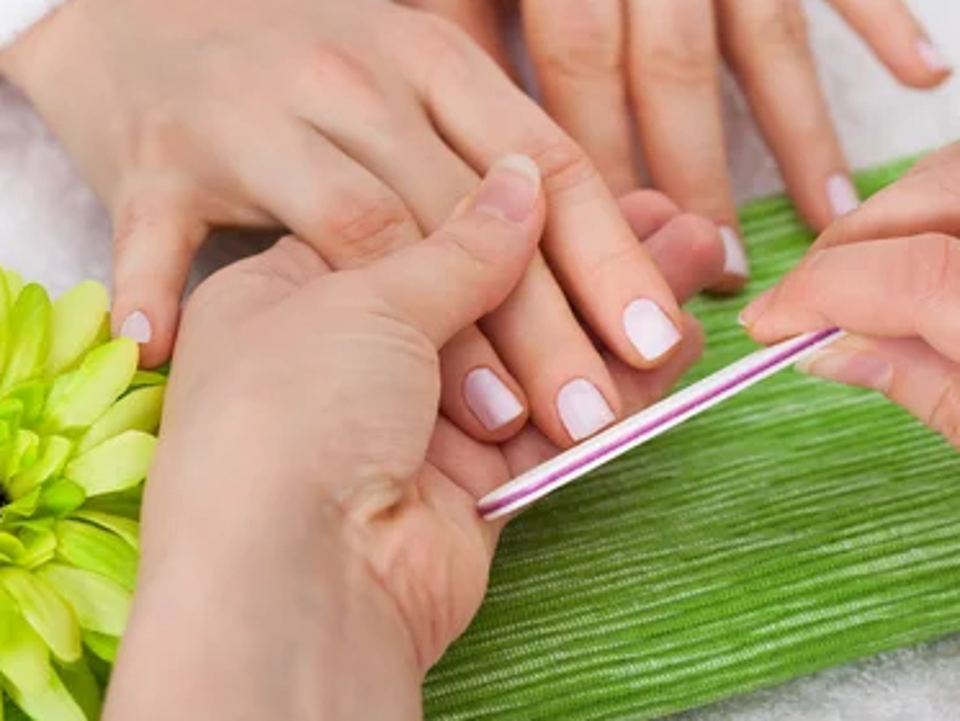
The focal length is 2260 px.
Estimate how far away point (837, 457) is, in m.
0.757
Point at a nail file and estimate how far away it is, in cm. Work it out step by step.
Pixel: (649, 423)
Edge pixels: (480, 511), (840, 330)
Apparent size = sqrt((840 - 480)**2 + (511 - 330)**2) = 403 px
Real size ~ 12.0 cm
Distance = focal length * real size / apparent size = 2260 * 12.0 / 403 = 67.3 cm
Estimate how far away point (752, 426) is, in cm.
76.6
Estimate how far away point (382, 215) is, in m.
0.735
